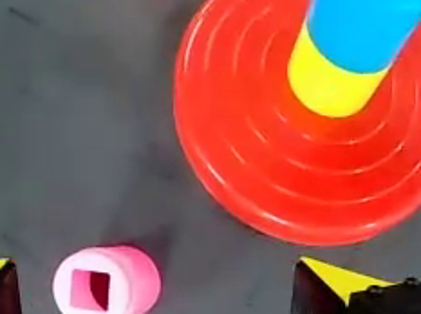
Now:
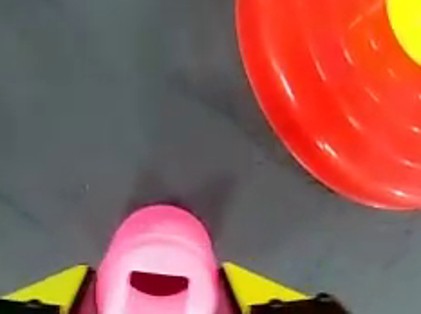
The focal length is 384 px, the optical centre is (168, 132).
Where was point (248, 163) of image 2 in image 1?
[187, 213]
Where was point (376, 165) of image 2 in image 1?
[284, 204]
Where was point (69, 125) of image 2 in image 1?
[58, 191]
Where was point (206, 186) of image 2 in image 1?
[155, 232]
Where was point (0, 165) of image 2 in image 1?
[12, 220]
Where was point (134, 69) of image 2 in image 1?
[102, 149]
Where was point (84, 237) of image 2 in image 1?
hidden
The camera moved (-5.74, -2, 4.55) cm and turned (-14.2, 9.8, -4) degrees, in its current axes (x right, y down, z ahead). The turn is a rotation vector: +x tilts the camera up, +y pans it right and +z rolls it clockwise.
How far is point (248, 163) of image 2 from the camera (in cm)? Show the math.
In image 1: (187, 213)
Lens distortion: small
Corrected for the turn = (187, 213) rotated by (14.2, -9.8, 4) degrees = (119, 116)
Disparity in x = 119 − 248 = -129 px
Pixels from centre = 119 − 168 = -49 px
Depth = (focal length × move right − pixels from centre × move ahead) ÷ disparity = (384 × (-5.74) − (-49) × 4.55) ÷ (-129) = (-2204.16 − (-222.95)) ÷ (-129) = -1981.21 ÷ (-129) = 15.4 cm
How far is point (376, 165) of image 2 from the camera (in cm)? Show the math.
In image 1: (284, 204)
Lens distortion: too large to triangulate
Estimated depth ≈ 13.1 cm
